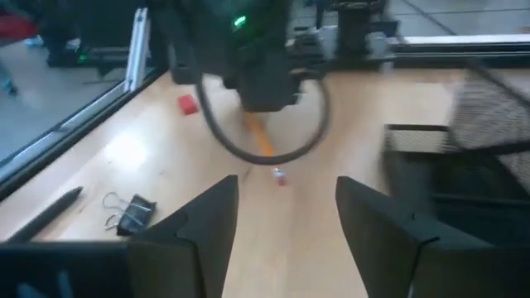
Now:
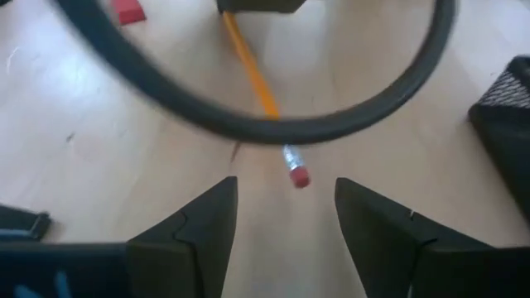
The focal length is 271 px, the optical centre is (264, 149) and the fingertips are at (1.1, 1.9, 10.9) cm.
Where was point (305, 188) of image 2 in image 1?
[285, 186]
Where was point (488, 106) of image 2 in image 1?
[386, 151]
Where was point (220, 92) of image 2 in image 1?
[242, 145]
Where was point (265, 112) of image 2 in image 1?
[266, 153]
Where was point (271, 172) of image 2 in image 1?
[268, 181]
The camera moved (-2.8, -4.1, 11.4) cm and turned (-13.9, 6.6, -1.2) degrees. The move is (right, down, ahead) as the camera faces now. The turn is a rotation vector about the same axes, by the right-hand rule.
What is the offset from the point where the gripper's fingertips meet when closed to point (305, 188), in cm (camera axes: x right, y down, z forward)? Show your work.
Match in image 1: (285, 186)
Lens distortion: small
Without the rotation = (285, 186) rotated by (13.9, -6.6, 1.2) degrees = (253, 120)
Disparity in y = 120 − 188 = -68 px
Pixels from centre = 120 − 149 = -29 px
Depth = (focal length × move down − pixels from centre × move ahead) / disparity = (271 × (-4.1) − (-29) × 11.4) / (-68) = (-1111.1 − (-330.6)) / (-68) = -780.5 / (-68) = 11.5 cm
Right of the camera = (x − centre x) × depth / focal length = (305 − 264) × 11.5 / 271 = 1.7 cm
Down from the camera = (y − centre y) × depth / focal length = (188 − 149) × 11.5 / 271 = 1.7 cm
Offset = (right, down, depth) − fingertips = (1.7, 1.7, 11.5) − (1.1, 1.9, 10.9) = (0.6, -0.2, 0.6) cm
Would closing now pinch that exact spot? maybe
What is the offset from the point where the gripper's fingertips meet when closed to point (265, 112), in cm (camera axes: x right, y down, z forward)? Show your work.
Match in image 1: (266, 153)
Lens distortion: small
Without the rotation = (266, 153) rotated by (13.9, -6.6, 1.2) degrees = (235, 86)
Disparity in x = 235 − 265 = -30 px
Pixels from centre = 235 − 264 = -29 px
Depth = (focal length × move right − pixels from centre × move ahead) / disparity = (271 × (-2.8) − (-29) × 11.4) / (-30) = (-758.8 − (-330.6)) / (-30) = -428.2 / (-30) = 14.3 cm
Right of the camera = (x − centre x) × depth / focal length = (265 − 264) × 14.3 / 271 = 0.1 cm
Down from the camera = (y − centre y) × depth / focal length = (112 − 149) × 14.3 / 271 = -2.0 cm
Offset = (right, down, depth) − fingertips = (0.1, -2.0, 14.3) − (1.1, 1.9, 10.9) = (-1.0, -3.9, 3.4) cm
Would closing now pinch that exact spot? no
